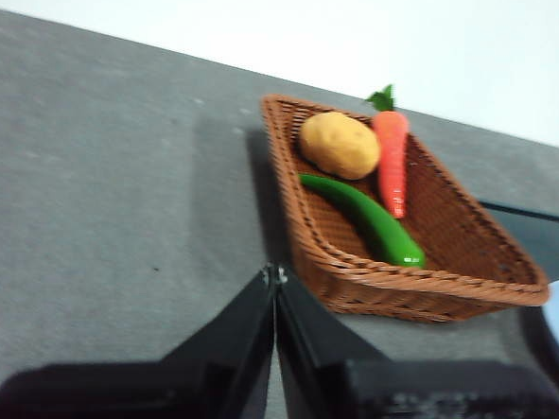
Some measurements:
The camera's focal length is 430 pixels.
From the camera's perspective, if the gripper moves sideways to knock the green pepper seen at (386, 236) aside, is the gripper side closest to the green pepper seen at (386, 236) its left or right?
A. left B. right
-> B
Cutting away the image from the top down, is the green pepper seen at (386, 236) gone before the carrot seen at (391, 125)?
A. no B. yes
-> A
